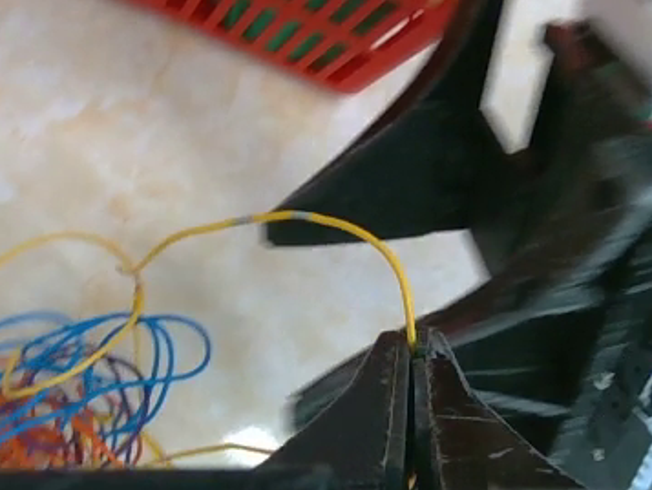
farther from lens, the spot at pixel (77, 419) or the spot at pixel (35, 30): spot at pixel (35, 30)
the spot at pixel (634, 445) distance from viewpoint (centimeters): 48.1
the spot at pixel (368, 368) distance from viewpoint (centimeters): 11.9
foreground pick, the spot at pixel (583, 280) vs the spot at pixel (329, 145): spot at pixel (583, 280)
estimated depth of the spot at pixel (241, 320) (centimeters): 38.8
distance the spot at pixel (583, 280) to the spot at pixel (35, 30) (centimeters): 33.0
